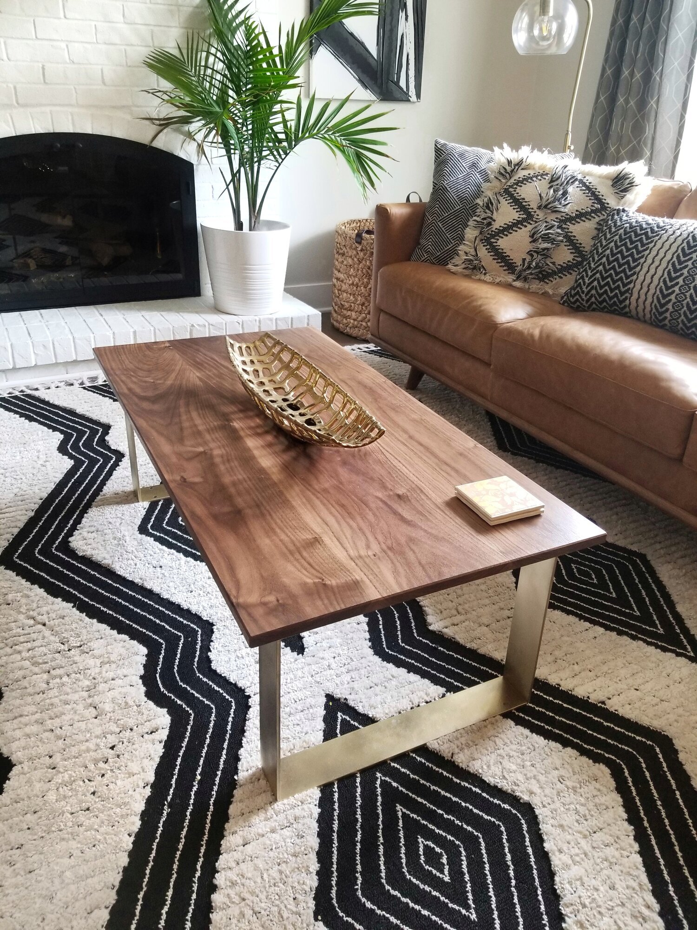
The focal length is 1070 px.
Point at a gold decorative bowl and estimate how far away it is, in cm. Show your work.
Location: (300, 394)
Endpoints: (227, 342), (369, 444)
Apparent size = √((369 − 227)² + (444 − 342)²) = 175 px
True size ≈ 38.3 cm
Depth = focal length × true size / apparent size = 1070 × 38.3 / 175 = 234.2 cm
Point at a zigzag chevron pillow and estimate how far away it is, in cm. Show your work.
Location: (542, 218)
Endpoints: (451, 270), (643, 164)
Apparent size = √((643 − 451)² + (270 − 164)²) = 219 px
True size ≈ 64.1 cm
Depth = focal length × true size / apparent size = 1070 × 64.1 / 219 = 313.2 cm
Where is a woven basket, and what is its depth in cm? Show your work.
Location: (353, 277)
Endpoints: (350, 335), (355, 219)
Apparent size = √((355 − 350)² + (335 − 219)²) = 116 px
True size ≈ 41.3 cm
Depth = focal length × true size / apparent size = 1070 × 41.3 / 116 = 381.0 cm
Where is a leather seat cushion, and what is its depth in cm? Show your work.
Location: (456, 304)
Endpoints: (378, 289), (566, 315)
Apparent size = √((566 − 378)² + (315 − 289)²) = 190 px
True size ≈ 54.7 cm
Depth = focal length × true size / apparent size = 1070 × 54.7 / 190 = 308.0 cm
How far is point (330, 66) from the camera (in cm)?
385.4
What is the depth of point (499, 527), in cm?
203.6
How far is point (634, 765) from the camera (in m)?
2.122
